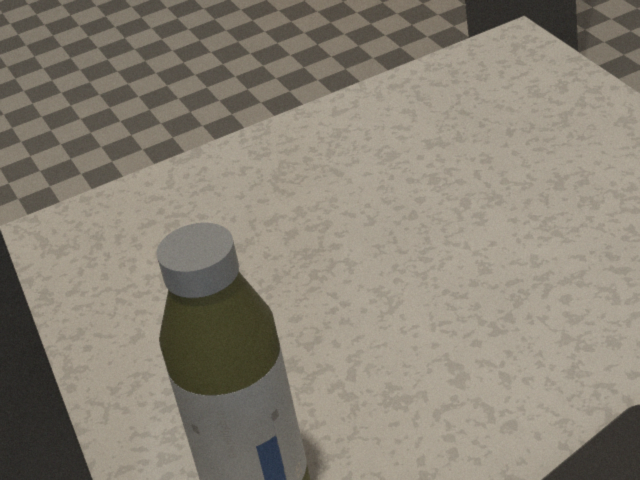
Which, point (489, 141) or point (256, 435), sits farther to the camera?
point (489, 141)

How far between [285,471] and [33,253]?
10.44 inches

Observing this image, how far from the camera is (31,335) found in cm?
50.5

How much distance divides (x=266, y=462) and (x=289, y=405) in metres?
0.025

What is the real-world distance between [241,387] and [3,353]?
10.0 cm

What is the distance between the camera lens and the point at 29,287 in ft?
2.497

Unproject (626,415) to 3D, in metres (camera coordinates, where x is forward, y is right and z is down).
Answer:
(0.604, 0.134, 0.077)

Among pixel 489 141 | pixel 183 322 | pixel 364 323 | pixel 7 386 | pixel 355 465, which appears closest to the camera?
pixel 7 386

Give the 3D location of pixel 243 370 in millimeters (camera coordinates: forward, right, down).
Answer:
(543, -30, 51)

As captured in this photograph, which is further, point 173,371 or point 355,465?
point 355,465

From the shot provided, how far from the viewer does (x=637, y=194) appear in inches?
29.31

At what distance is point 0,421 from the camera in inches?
19.58

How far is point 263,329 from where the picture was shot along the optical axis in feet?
1.794

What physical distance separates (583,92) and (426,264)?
17.8cm

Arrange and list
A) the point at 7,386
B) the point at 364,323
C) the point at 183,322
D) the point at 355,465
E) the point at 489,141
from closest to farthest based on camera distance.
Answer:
the point at 7,386 → the point at 183,322 → the point at 355,465 → the point at 364,323 → the point at 489,141

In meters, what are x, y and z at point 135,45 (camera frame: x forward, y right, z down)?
(2.511, -0.335, -0.353)

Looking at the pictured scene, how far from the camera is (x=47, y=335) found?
0.726m

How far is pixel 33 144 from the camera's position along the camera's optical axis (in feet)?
7.530

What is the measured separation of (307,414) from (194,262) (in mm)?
152

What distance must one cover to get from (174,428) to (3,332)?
0.181 meters

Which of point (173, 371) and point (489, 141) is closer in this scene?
point (173, 371)

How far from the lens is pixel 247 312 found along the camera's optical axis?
0.541 metres

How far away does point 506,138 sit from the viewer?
80.5cm
